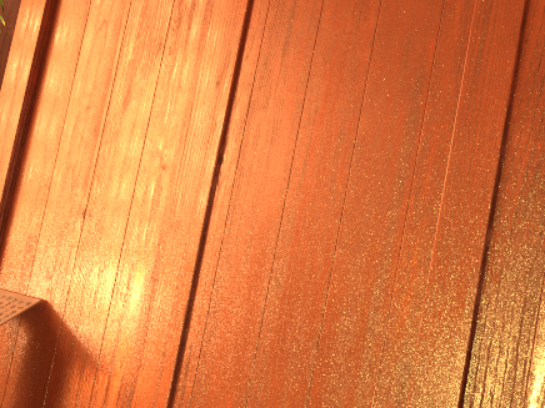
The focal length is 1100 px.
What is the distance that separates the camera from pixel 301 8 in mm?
2596

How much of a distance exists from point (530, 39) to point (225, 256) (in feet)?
3.00

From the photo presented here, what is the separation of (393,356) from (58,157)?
129 centimetres

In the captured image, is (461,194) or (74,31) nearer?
(461,194)

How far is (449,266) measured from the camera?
2.18 metres

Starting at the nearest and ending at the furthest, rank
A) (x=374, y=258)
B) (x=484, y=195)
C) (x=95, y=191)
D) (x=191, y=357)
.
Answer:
(x=484, y=195) → (x=374, y=258) → (x=191, y=357) → (x=95, y=191)

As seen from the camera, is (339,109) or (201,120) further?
(201,120)

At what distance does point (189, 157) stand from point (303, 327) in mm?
570

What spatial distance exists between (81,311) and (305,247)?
2.51ft

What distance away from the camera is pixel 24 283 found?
3.18 m

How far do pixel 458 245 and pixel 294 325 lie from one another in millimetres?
463

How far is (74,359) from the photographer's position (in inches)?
117

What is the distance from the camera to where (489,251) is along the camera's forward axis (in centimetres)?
213

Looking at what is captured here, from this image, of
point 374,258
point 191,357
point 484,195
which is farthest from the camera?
point 191,357

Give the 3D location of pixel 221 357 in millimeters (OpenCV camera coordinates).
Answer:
(-108, 345, 2606)

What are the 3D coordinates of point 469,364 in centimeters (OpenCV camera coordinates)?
(38, 31, 213)

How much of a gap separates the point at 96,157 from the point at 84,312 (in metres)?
0.40

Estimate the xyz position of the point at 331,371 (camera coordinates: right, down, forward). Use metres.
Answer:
(0.13, 0.35, 2.37)

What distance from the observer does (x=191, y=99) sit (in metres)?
2.82

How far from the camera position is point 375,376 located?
2.28 m

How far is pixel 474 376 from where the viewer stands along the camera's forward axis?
6.94 feet

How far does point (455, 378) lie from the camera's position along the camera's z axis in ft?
7.00

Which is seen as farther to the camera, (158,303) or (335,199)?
(158,303)
